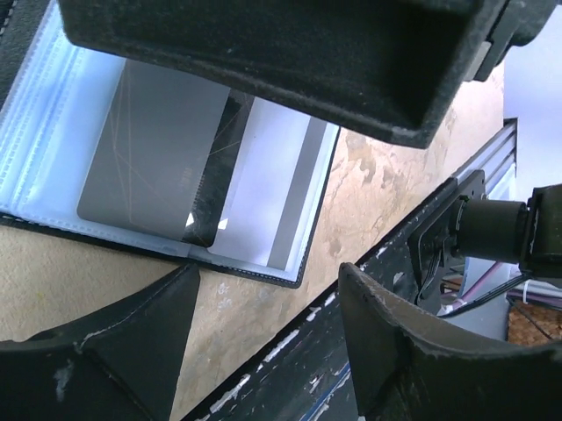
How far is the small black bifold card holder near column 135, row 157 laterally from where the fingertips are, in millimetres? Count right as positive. -44
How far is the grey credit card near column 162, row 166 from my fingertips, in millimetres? 61
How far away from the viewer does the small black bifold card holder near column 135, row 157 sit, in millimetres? 118
